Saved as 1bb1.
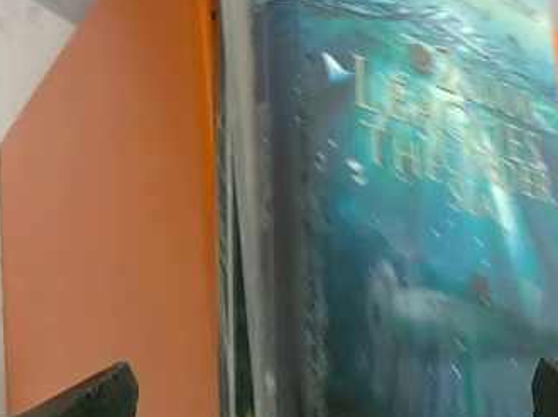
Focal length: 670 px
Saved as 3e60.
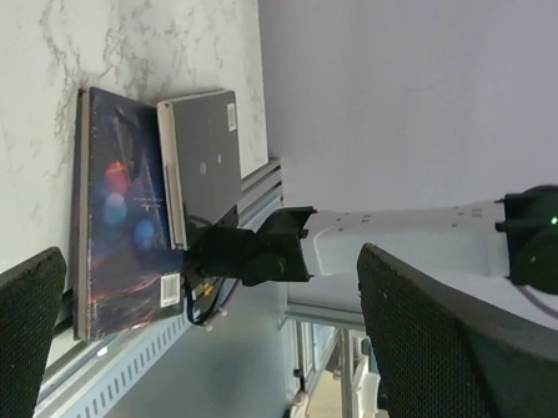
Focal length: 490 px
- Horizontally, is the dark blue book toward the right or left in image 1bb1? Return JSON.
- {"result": "right"}
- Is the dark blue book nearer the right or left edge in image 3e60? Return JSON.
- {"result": "left"}
